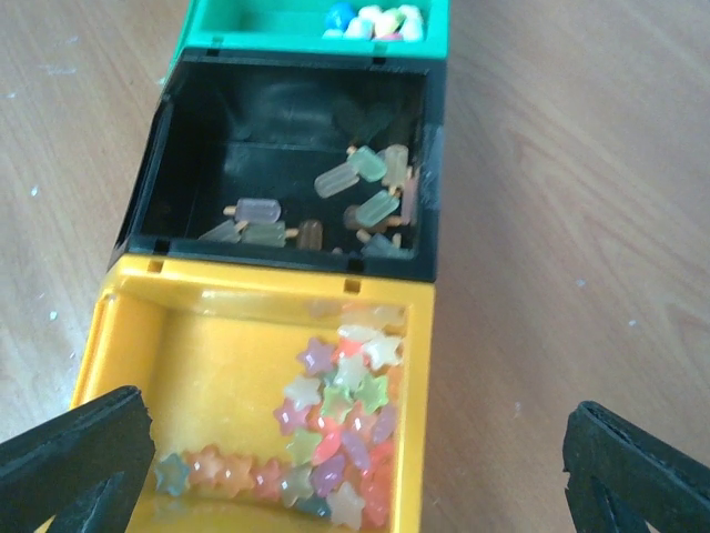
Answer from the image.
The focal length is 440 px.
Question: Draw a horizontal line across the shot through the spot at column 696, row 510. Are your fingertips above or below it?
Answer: Above

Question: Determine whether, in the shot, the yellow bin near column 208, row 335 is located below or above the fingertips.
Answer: Above

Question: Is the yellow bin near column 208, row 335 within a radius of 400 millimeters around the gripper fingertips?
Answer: Yes

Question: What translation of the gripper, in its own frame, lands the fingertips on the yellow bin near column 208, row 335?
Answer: 92 millimeters to the left, 78 millimeters down, 142 millimeters forward

